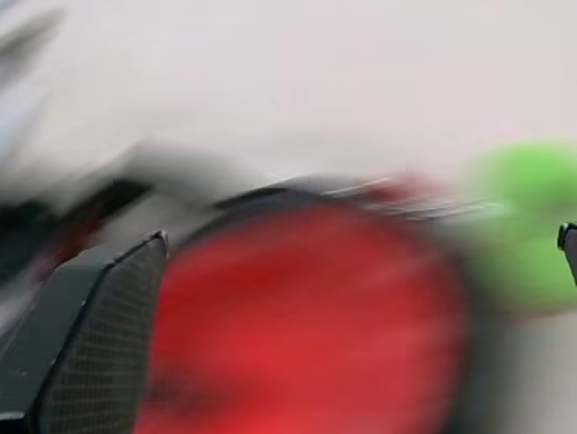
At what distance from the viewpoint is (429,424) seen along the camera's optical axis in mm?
206

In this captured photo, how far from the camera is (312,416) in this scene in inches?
8.78

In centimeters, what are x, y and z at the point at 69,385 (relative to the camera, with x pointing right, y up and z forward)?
(-2.4, -1.9, 6.7)

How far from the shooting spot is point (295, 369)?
0.778ft

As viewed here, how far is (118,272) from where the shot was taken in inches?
3.23

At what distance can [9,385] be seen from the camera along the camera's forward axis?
0.06 m

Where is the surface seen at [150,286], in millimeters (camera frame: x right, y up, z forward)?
(-22, -11, 97)

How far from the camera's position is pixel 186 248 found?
0.27 m

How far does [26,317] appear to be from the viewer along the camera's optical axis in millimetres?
72

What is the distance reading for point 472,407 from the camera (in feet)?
0.67

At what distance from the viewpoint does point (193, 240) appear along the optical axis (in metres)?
0.27
